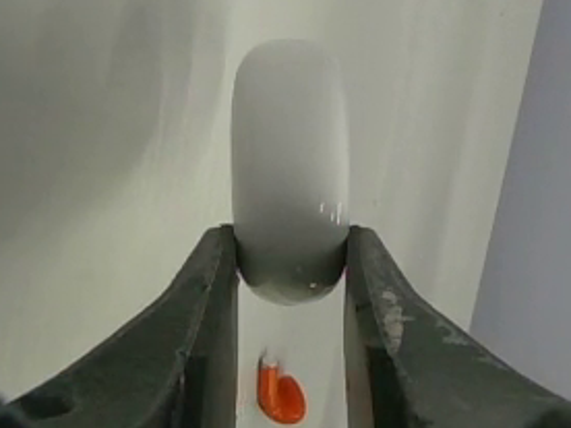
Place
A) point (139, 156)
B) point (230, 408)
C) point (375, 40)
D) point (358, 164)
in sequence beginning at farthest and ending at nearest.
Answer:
1. point (358, 164)
2. point (375, 40)
3. point (139, 156)
4. point (230, 408)

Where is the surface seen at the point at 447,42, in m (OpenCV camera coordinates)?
(0.078, -0.083, 0.382)

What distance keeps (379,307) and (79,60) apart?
0.231 ft

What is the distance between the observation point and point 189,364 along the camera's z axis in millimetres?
89

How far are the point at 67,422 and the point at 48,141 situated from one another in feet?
0.26

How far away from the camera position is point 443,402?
0.08 m

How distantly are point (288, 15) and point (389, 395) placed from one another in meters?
0.14

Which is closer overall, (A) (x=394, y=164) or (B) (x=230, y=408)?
(B) (x=230, y=408)

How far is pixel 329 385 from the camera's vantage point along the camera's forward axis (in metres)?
0.35

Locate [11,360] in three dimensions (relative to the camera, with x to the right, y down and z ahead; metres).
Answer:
(-0.048, 0.026, 0.146)

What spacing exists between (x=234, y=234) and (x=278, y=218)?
0.033 ft

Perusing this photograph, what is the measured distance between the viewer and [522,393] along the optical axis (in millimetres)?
78

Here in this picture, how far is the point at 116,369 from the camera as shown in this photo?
8.7cm

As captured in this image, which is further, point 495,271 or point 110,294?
point 495,271

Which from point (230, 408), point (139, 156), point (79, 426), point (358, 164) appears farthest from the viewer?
point (358, 164)

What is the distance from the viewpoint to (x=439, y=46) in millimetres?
370

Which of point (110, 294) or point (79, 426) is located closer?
point (79, 426)

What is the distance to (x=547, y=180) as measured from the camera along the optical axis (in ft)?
2.46

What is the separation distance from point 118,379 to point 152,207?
95 millimetres

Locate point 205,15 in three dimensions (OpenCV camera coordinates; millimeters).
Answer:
(-17, -43, 173)

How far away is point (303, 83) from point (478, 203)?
0.49 m

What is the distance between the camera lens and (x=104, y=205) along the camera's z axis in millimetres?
159

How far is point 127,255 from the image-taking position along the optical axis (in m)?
0.17
